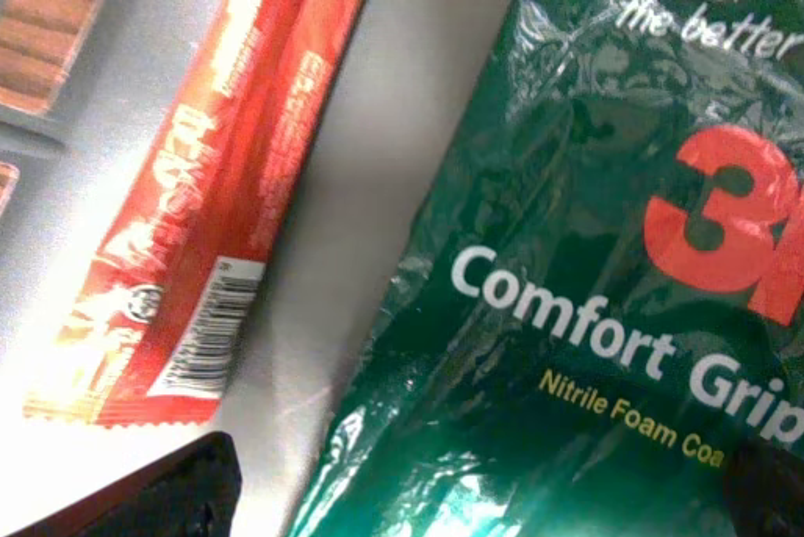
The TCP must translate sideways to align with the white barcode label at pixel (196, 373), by 5.7 centimetres to the left.
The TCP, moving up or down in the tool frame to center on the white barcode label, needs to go 0.9 centimetres up.
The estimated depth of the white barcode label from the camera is 10.4 centimetres.
